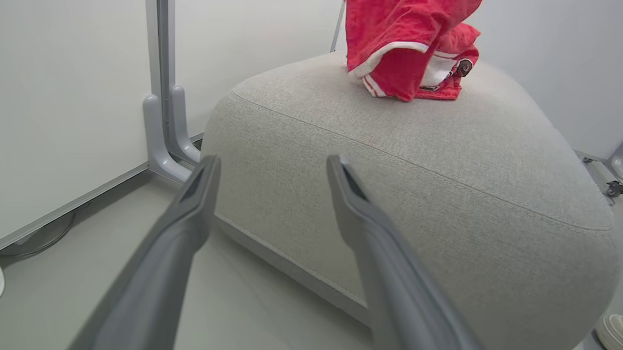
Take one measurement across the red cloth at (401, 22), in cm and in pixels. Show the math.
Physical size ≈ 15.1 cm
Edges: (346, 22), (460, 22)
Size in the image = 460 − 346 = 114 px
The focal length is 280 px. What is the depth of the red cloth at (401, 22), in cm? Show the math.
Depth = focal length × physical size ÷ size in the image = 280 × 15.1 ÷ 114 = 37.1 cm
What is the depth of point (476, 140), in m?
0.34
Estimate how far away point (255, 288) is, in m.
0.51
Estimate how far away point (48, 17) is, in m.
0.39
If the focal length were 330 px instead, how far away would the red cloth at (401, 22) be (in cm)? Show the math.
Depth = focal length × physical size ÷ size in the image = 330 × 15.1 ÷ 114 = 43.7 cm
